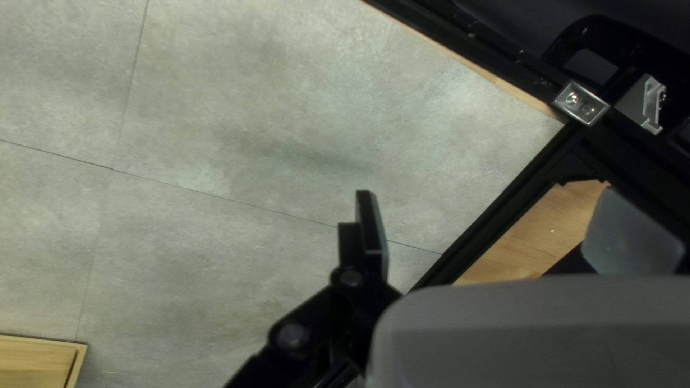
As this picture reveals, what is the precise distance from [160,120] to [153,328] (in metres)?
0.24

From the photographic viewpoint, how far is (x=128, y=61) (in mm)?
221

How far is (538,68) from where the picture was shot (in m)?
0.28

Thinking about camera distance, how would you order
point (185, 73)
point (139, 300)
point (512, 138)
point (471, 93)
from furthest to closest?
point (139, 300) > point (512, 138) > point (471, 93) > point (185, 73)

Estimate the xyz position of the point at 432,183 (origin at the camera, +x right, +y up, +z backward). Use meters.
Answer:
(0.076, 0.015, -0.326)

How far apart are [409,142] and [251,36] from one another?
0.13 m

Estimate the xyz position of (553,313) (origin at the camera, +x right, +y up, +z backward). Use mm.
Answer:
(43, -23, -78)

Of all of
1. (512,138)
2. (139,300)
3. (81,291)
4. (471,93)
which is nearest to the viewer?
(471,93)

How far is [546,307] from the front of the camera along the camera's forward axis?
0.08 meters

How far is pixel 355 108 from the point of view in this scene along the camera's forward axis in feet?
0.87

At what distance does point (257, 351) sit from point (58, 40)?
0.36 metres

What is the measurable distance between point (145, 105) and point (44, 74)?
52 millimetres

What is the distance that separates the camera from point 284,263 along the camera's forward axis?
359 mm

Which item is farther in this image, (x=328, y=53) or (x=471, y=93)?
(x=471, y=93)

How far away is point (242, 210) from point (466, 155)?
0.18 metres

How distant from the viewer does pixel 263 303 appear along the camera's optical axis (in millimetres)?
392

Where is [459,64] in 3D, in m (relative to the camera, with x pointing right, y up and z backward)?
(0.079, 0.091, -0.259)

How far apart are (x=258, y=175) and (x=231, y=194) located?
0.091ft

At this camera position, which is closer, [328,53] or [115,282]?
[328,53]

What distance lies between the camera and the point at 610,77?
0.934 ft

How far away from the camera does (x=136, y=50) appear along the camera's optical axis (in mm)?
218

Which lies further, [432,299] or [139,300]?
[139,300]

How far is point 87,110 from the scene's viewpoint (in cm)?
23.5
